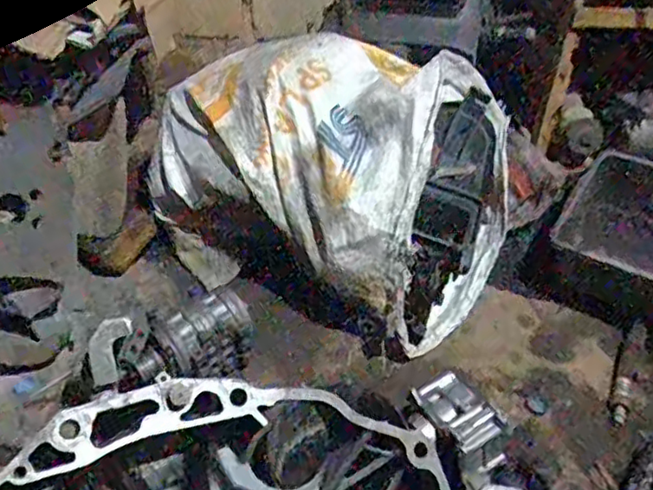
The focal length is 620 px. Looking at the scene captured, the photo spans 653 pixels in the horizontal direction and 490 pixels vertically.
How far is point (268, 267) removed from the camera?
1.04 metres

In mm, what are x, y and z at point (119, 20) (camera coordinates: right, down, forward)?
(-356, -388, 1076)

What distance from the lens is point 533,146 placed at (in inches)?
47.27

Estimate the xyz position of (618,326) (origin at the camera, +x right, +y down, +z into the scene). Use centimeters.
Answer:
(50.7, 14.2, 108.3)

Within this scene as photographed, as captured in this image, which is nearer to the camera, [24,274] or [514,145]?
[24,274]

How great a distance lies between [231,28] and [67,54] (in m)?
0.45

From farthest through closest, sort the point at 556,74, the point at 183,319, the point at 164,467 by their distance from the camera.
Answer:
the point at 556,74 → the point at 183,319 → the point at 164,467

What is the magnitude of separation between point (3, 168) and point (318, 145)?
50.6cm

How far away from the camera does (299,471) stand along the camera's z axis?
0.51m

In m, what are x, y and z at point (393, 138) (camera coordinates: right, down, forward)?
(0.100, -0.158, 0.927)

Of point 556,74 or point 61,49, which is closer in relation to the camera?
point 61,49

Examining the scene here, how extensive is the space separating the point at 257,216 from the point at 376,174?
0.690ft

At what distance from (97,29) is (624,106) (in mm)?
982

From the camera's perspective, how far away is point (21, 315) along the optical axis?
38.79 inches

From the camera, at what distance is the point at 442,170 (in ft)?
3.42

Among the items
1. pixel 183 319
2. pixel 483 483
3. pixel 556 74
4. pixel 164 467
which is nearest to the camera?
pixel 164 467

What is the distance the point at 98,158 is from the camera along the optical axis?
1.12 meters

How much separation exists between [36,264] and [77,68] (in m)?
0.33

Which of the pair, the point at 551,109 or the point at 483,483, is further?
the point at 551,109

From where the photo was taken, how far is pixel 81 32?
3.273 feet

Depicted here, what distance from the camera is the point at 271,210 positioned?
3.231ft

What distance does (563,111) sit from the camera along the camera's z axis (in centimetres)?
123.0

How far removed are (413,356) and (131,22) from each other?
2.489ft
